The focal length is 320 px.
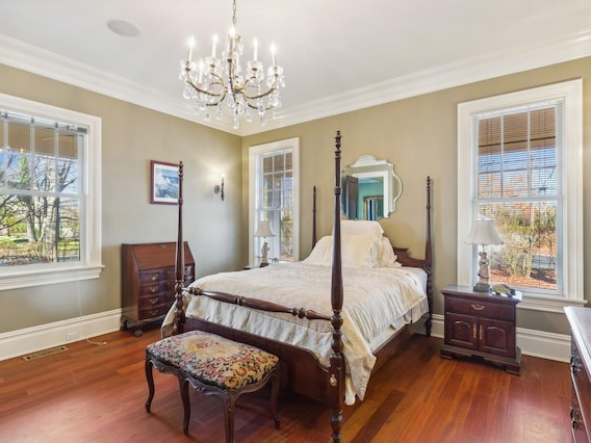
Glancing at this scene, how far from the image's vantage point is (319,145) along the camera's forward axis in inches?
179

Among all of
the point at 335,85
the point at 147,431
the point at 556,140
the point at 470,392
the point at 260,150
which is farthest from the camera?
the point at 260,150

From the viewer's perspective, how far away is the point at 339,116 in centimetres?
436

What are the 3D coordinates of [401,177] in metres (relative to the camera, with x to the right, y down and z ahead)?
(1.29, -0.54, 3.88)

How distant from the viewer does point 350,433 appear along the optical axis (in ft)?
6.38

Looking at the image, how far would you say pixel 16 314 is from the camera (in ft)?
10.0

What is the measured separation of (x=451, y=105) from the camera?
3.53 m

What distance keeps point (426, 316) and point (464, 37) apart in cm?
284

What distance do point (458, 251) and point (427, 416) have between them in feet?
6.18

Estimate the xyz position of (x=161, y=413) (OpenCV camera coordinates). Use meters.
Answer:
(-0.91, 1.30, 2.15)

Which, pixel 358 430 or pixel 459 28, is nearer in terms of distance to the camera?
pixel 358 430

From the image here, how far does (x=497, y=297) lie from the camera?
109 inches

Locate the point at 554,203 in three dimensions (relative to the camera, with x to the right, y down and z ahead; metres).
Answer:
(2.49, -0.18, 3.07)

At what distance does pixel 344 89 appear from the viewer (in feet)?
13.3

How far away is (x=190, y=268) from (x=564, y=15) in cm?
449

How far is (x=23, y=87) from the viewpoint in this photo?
10.2 ft

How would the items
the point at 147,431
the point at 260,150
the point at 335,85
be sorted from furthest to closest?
the point at 260,150 > the point at 335,85 > the point at 147,431

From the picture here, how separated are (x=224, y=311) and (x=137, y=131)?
2.81 m

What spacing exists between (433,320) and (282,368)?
87.7 inches

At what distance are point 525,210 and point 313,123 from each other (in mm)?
2815

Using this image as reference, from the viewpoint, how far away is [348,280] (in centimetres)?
273

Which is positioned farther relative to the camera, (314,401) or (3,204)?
(3,204)
